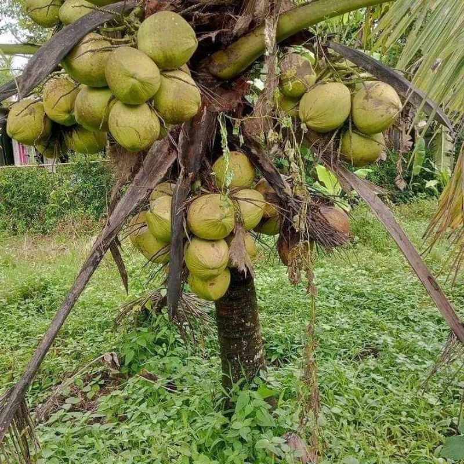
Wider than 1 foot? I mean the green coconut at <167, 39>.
No
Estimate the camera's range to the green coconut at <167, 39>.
8.8 feet, roughly.
